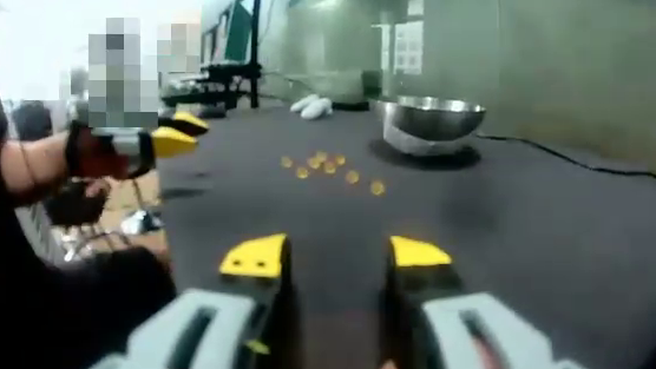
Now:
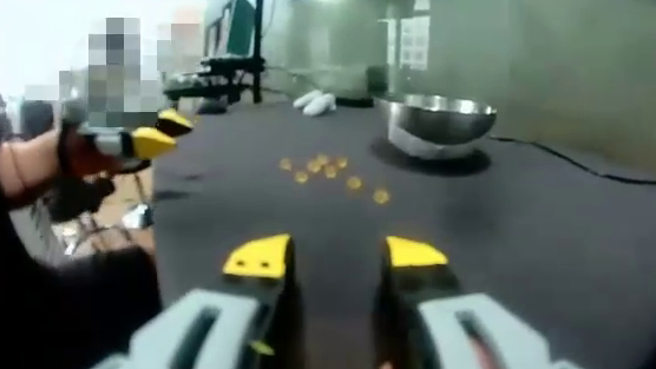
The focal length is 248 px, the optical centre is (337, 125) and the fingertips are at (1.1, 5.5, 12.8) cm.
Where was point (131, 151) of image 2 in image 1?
[150, 151]
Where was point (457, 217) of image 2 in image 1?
[455, 213]
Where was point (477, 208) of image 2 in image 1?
[474, 204]
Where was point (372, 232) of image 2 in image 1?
[375, 232]
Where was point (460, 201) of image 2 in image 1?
[454, 196]
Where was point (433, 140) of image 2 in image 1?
[425, 137]
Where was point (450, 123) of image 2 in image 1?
[441, 120]
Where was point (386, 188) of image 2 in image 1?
[382, 180]
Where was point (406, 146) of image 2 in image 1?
[400, 144]
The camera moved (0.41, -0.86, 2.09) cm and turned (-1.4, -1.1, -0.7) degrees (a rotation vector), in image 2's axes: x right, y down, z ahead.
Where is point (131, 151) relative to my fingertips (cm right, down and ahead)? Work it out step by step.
Same point in image 1: (150, 151)
Lens distortion: too large to triangulate
Depth ≈ 18.5 cm
Right of the camera ≈ -20.8 cm
Down from the camera ≈ 2.6 cm
From the fingertips = (right, down, depth) − fingertips = (-20.8, 2.6, 18.5) − (1.1, 5.5, 12.8) = (-21.9, -2.9, 5.7) cm
Between the fingers? no
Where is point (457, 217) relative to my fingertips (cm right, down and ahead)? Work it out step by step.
Same point in image 1: (455, 213)
Lens distortion: too large to triangulate
Depth ≈ 21.8 cm
Right of the camera ≈ 12.0 cm
Down from the camera ≈ 9.3 cm
From the fingertips = (right, down, depth) − fingertips = (12.0, 9.3, 21.8) − (1.1, 5.5, 12.8) = (10.9, 3.8, 9.0) cm
Between the fingers? no
